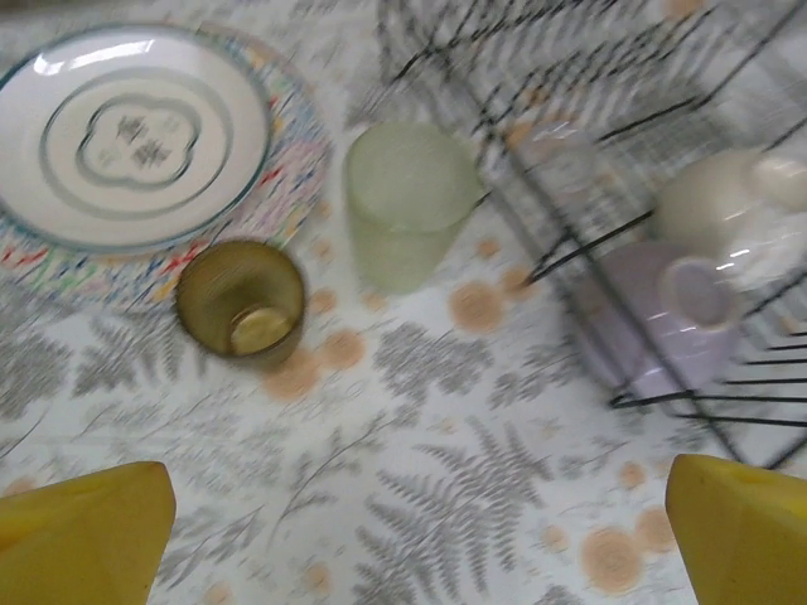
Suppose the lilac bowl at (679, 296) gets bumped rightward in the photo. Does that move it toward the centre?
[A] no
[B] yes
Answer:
[A] no
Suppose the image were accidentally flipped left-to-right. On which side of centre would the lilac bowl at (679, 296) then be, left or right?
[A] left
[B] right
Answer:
[A] left
